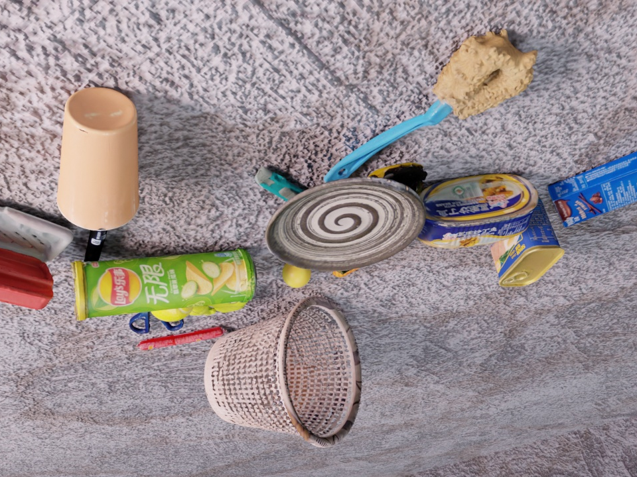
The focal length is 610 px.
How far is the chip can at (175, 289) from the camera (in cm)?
75.8
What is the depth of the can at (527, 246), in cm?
81.4
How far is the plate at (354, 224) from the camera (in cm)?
67.2
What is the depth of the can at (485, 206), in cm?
73.6
